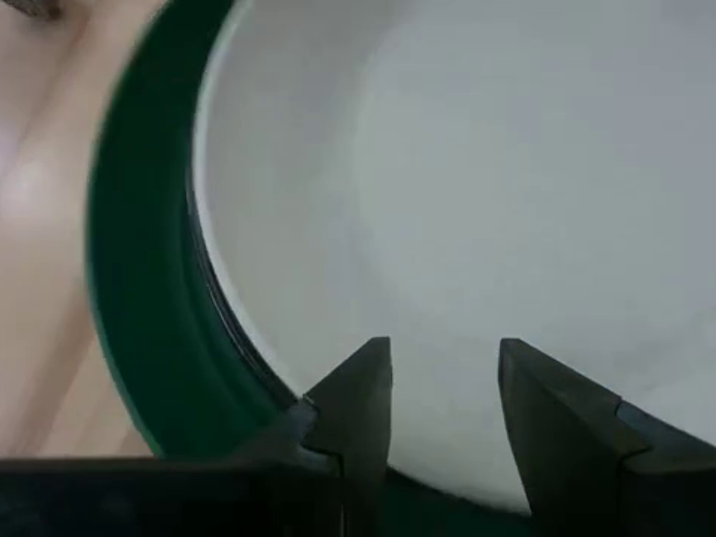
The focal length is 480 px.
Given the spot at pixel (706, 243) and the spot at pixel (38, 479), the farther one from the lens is the spot at pixel (706, 243).
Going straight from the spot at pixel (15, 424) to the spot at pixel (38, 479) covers 18.1 centimetres.
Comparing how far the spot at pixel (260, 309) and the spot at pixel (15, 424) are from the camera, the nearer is the spot at pixel (260, 309).
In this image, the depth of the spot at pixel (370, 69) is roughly 17.1 centimetres.
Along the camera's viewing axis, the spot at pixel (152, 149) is 16.8 centimetres out.
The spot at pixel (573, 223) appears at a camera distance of 15.7 centimetres.
